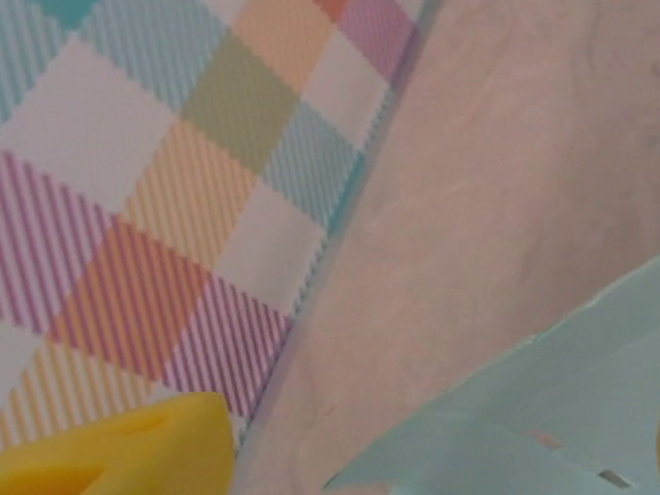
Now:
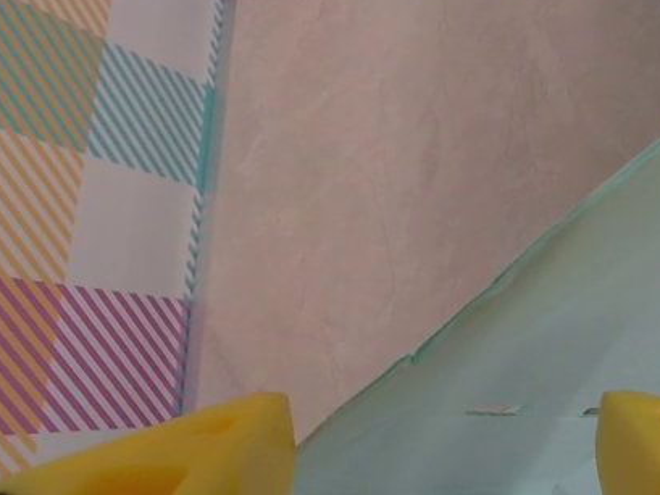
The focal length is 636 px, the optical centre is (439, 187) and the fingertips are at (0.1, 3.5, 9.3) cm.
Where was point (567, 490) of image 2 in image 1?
out of view
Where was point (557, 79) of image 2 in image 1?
[650, 227]
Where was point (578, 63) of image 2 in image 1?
out of view
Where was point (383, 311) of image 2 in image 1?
[455, 373]
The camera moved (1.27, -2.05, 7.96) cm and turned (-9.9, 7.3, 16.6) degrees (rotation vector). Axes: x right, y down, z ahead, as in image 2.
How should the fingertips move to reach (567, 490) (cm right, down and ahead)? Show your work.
Match in image 1: out of view, so can't triangulate
Depth by eye ≈ 27.8 cm
Right of the camera ≈ 5.6 cm
Down from the camera ≈ 13.4 cm
Offset = (right, down, depth) − fingertips = (5.6, 13.4, 27.8) − (0.1, 3.5, 9.3) = (5.5, 9.9, 18.5) cm
Would the fingertips close on that exact spot? no
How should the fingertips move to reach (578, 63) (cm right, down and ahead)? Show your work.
Match in image 1: out of view, so can't triangulate
Depth by eye ≈ 33.3 cm
Right of the camera = (x − centre x) × depth ÷ focal length = (578 − 439) × 33.3 ÷ 636 = 7.3 cm
Down from the camera = (y − centre y) × depth ÷ focal length = (63 − 187) × 33.3 ÷ 636 = -6.5 cm
Offset = (right, down, depth) − fingertips = (7.3, -6.5, 33.3) − (0.1, 3.5, 9.3) = (7.2, -10.0, 24.0) cm
Would the fingertips close on that exact spot? no
